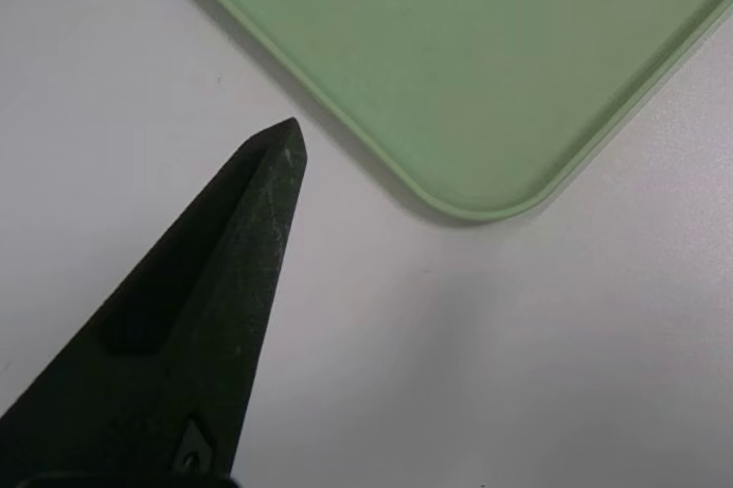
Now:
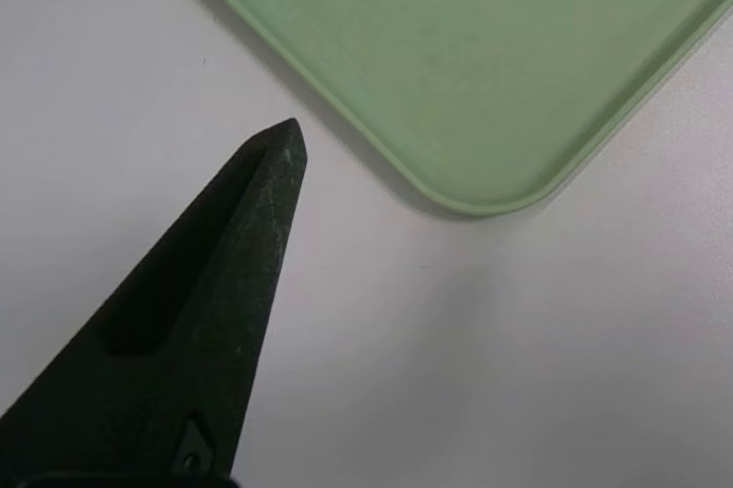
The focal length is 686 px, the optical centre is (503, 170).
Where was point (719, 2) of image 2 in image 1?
[702, 20]
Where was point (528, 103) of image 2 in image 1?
[521, 115]
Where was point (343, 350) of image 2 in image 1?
[346, 352]
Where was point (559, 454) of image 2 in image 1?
[554, 452]
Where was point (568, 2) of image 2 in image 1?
[559, 21]
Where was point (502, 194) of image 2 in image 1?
[498, 201]
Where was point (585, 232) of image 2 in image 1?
[577, 237]
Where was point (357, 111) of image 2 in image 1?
[360, 124]
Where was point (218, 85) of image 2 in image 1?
[229, 100]
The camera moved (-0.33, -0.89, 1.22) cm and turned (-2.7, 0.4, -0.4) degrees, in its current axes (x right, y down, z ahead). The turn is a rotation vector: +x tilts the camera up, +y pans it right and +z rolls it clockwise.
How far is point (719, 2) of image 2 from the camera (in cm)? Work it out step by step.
Match in image 1: (702, 20)
Lens distortion: small
Corrected for the turn = (702, 20) rotated by (2.7, -0.4, 0.4) degrees = (700, -13)
Shift in x = 700 - 719 = -19 px
Pixels from centre = 700 - 503 = 197 px
Depth = (focal length · move right - pixels from centre · move ahead) / shift = (686 · (-0.33) - 197 · 1.22) / (-19) = (-226.38 - 240.34) / (-19) = -466.72 / (-19) = 24.6 cm
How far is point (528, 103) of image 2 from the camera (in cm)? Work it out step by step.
Match in image 1: (521, 115)
Lens distortion: small
Corrected for the turn = (521, 115) rotated by (2.7, -0.4, 0.4) degrees = (517, 82)
Shift in y = 82 - 103 = -21 px
Pixels from centre = 82 - 170 = -88 px
Depth = (focal length · move down - pixels from centre · move ahead) / shift = (686 · (-0.89) - (-88) · 1.22) / (-21) = (-610.54 - (-107.36)) / (-21) = -503.18 / (-21) = 24.0 cm
